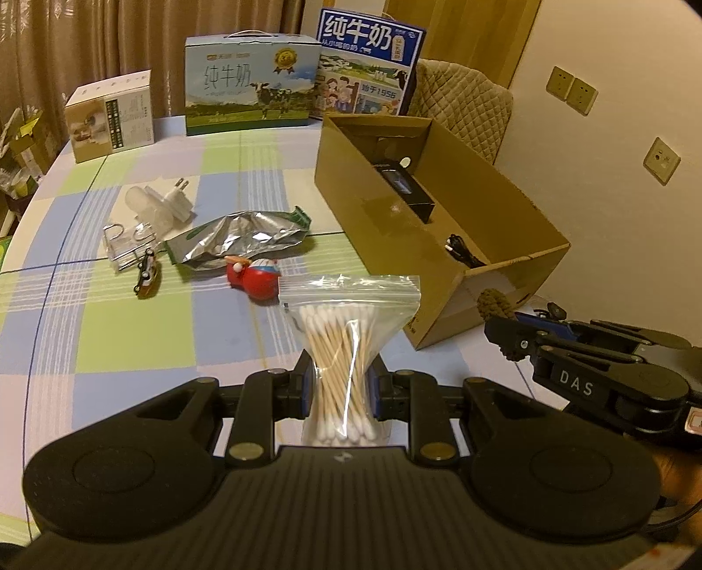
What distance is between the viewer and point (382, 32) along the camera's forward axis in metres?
0.531

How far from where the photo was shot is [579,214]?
0.732m

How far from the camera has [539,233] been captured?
1.271 feet

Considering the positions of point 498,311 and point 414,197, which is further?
point 414,197

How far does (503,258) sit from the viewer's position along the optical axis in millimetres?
457

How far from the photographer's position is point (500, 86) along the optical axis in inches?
31.53

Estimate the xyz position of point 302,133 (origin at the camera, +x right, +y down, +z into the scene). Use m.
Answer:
(-0.089, -0.312, 0.653)

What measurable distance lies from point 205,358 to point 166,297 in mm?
96

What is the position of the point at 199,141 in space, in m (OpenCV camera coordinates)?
(-0.287, -0.275, 0.571)

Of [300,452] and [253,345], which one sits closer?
[300,452]

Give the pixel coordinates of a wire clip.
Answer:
(127, 245)

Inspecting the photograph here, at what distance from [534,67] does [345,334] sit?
106.5cm

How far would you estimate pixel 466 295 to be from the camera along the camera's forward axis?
11.72 inches

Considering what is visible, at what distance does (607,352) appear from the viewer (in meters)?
0.125

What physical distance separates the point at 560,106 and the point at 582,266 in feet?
1.530

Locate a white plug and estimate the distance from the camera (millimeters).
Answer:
(175, 203), 382 millimeters

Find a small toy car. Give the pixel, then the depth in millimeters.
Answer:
[146, 273], 325 millimeters

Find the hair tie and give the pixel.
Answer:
(496, 304)

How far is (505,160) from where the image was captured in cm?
94.7

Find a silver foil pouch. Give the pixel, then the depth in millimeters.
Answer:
(237,239), 388 millimeters

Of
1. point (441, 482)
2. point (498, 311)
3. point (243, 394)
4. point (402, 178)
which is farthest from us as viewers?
point (402, 178)

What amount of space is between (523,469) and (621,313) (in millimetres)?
923

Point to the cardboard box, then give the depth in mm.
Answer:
(395, 228), 341 mm
